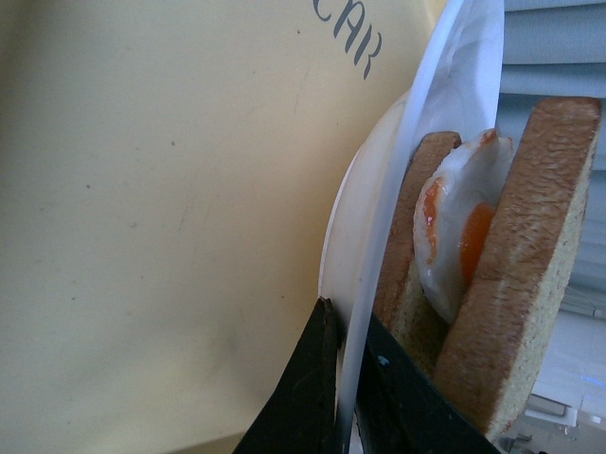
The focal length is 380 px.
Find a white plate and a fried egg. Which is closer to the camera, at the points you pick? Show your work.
White plate: pixel (453, 95), depth ≈ 15.1 cm
Fried egg: pixel (457, 200), depth ≈ 11.6 cm
Compare the depths: 11.6 < 15.1
Closer: fried egg
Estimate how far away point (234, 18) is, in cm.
10.2
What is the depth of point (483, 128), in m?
0.174
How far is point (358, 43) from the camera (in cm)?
14.9
